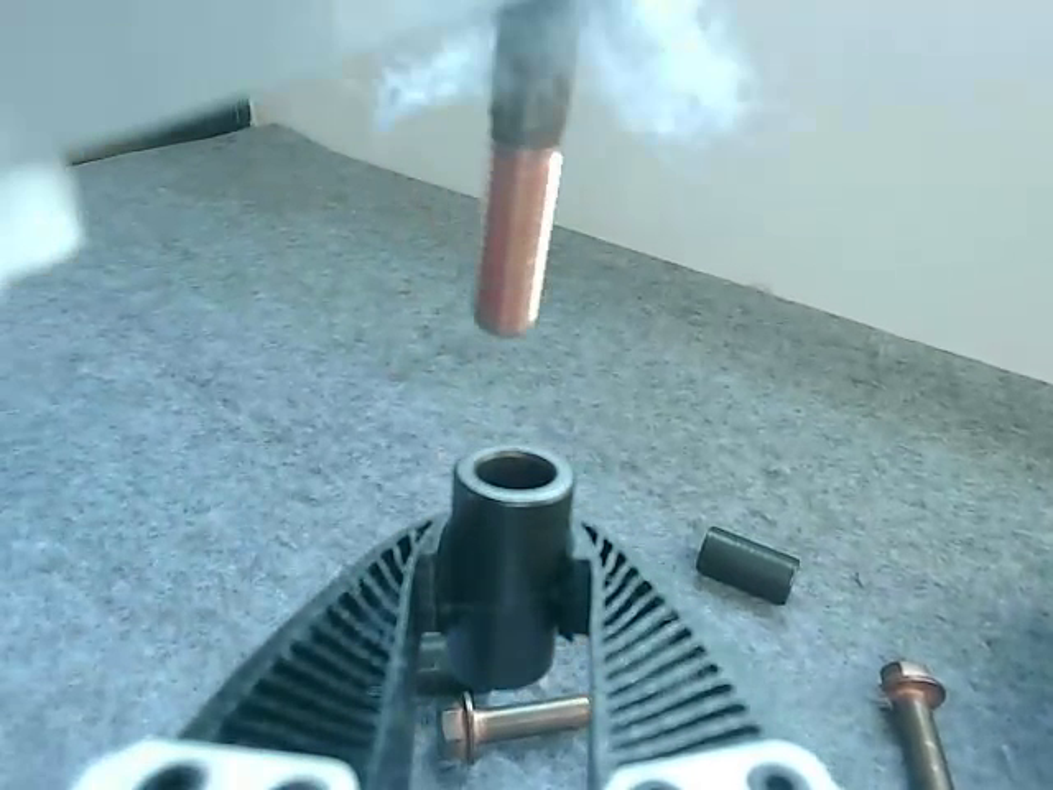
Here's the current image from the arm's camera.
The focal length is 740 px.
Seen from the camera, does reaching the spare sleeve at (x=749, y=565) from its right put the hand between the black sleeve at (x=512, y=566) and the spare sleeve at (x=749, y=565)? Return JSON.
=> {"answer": "no"}
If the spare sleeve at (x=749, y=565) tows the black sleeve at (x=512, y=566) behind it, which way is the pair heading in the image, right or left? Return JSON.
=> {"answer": "right"}
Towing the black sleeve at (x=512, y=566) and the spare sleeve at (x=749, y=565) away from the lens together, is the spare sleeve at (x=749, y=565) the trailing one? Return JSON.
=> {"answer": "no"}
